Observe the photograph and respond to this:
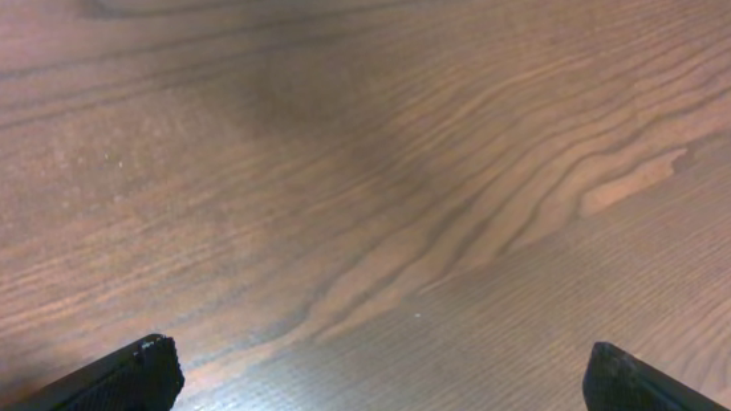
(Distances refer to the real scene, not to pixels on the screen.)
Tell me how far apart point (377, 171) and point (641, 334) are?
251 mm

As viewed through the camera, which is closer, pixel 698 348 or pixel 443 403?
pixel 443 403

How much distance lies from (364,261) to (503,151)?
0.137 m

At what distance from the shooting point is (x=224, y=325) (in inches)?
10.92

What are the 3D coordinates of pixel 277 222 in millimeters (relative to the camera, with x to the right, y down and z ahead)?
(-59, 11, 291)

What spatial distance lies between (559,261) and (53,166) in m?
0.354

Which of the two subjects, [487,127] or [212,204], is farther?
[487,127]

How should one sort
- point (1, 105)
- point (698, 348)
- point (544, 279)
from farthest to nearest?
1. point (698, 348)
2. point (544, 279)
3. point (1, 105)

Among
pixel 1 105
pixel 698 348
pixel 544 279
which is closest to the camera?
pixel 1 105

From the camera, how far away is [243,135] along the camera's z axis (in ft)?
0.960

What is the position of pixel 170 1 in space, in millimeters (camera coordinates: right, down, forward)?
(-130, -136, 292)

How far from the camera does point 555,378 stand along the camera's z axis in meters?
0.318

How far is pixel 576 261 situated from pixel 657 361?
0.108 meters

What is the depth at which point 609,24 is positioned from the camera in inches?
14.21

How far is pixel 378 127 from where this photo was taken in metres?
0.312

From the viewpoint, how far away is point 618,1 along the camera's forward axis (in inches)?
14.38

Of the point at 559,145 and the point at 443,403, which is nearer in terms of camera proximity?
the point at 443,403

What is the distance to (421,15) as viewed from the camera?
1.073 feet

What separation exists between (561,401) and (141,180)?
337mm

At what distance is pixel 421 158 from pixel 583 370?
206 mm

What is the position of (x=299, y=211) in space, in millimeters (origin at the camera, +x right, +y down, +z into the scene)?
(-45, 4, 294)

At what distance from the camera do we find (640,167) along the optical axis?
13.88 inches

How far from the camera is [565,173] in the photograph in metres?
0.338
